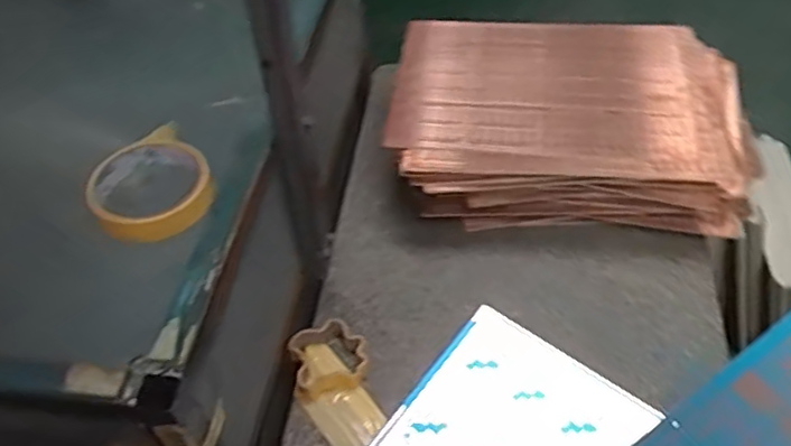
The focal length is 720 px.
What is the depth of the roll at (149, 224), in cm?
54.1
